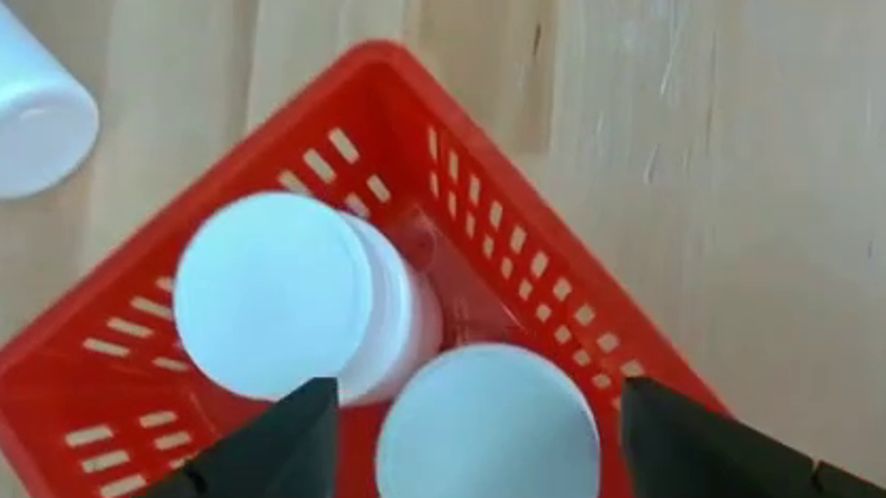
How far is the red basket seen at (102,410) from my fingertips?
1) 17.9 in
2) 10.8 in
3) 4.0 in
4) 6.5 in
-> 3) 4.0 in
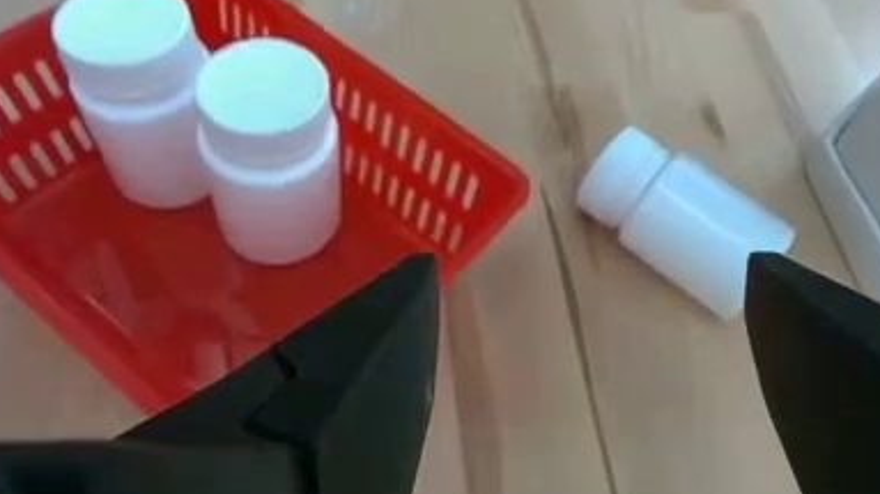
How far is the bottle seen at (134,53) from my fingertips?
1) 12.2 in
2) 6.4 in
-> 2) 6.4 in
